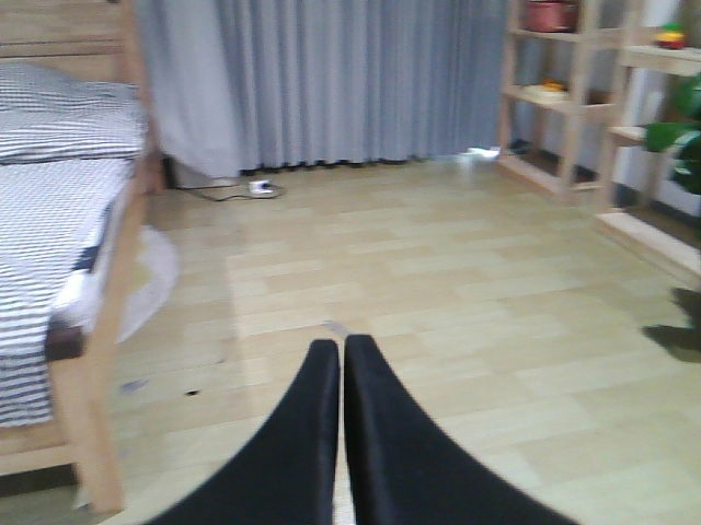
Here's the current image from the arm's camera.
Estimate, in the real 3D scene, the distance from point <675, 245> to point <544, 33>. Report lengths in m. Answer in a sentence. It's about 1.22 metres.
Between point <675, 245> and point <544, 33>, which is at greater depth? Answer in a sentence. Point <544, 33> is farther.
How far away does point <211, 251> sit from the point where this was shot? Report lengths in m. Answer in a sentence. It's about 2.33 metres away.
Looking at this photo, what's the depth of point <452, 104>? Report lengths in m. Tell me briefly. Around 3.36 metres.
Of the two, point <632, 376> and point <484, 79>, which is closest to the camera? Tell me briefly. Looks like point <632, 376>.
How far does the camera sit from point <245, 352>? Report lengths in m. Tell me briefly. 1.68 metres or so.
